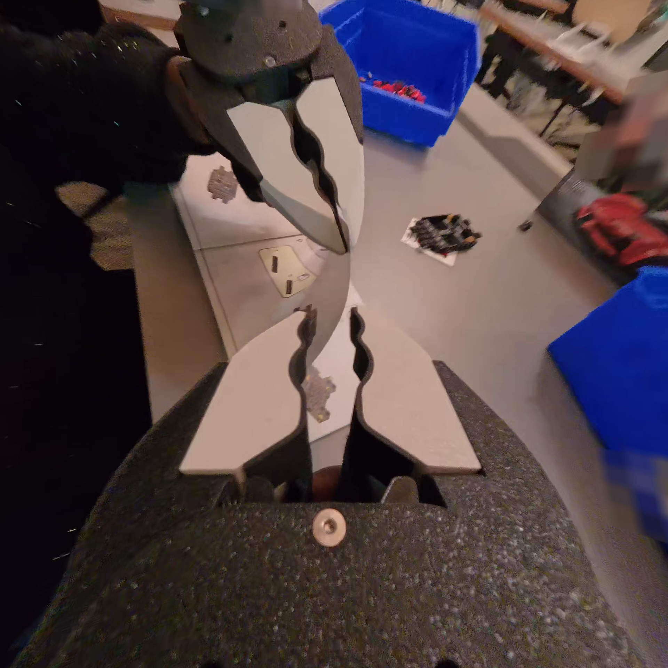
> Check whether the surface at x=636, y=45 lies at a greater depth than the surface at x=40, y=362.
yes
> In three-dimensional space, how far apart are the surface at x=548, y=225 and the surface at x=636, y=45? Reply in plain English.
They're about 457.7 cm apart.
> What is the distance between the camera and the surface at x=516, y=111? Reply in plain English.
The depth is 223.8 cm.
> Is it the surface at x=24, y=511 or the surface at x=392, y=3 that's closer to the camera? Reply in plain English.
The surface at x=24, y=511 is closer.
> how far between the surface at x=516, y=111 and the surface at x=392, y=3
Reply in plain English.
About 249.8 cm.
> Taking depth into account, what's the distance between the surface at x=40, y=362 and the surface at x=24, y=511? Reply in plain English.
My estimate is 9.3 cm.
> Give me the difference in range between the surface at x=548, y=225 and the surface at x=566, y=401, the first being farther. Reply in plain English.
My estimate is 15.9 cm.
